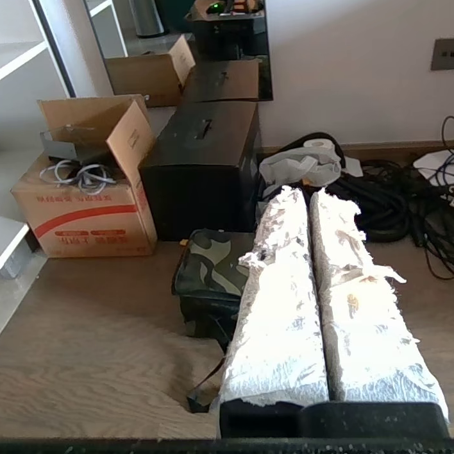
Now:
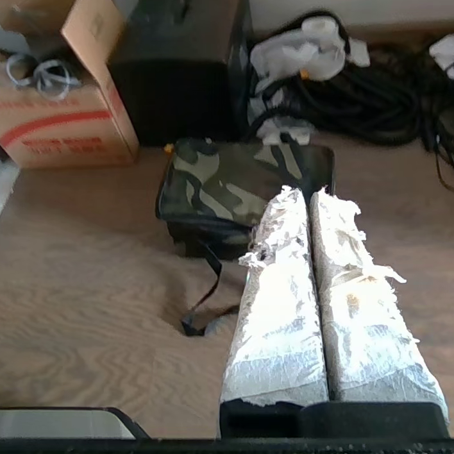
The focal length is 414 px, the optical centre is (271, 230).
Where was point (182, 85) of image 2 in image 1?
[201, 186]
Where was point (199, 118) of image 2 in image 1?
[213, 215]
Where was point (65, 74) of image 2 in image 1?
[103, 175]
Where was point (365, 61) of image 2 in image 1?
[359, 173]
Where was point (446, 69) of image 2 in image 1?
[429, 178]
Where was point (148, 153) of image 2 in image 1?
[165, 246]
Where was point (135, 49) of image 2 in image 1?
[163, 157]
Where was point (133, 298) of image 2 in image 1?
[141, 375]
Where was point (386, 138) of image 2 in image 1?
[379, 235]
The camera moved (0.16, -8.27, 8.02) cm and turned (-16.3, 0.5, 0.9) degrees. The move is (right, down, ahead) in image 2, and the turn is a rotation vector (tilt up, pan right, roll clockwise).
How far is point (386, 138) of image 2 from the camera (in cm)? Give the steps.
Same point in image 1: (379, 235)
Lens distortion: small
Corrected for the turn = (379, 235) rotated by (16.3, -0.5, -0.9) degrees = (378, 113)
Parallax in y = 113 − 138 = -25 px
Pixels from centre = 113 − 230 = -117 px
Depth = (focal length × move down − pixels from centre × move ahead) / parallax = (414 × (-8.27) − (-117) × 8.02) / (-25) = (-3423.78 − (-938.34)) / (-25) = -2485.44 / (-25) = 99.4 cm
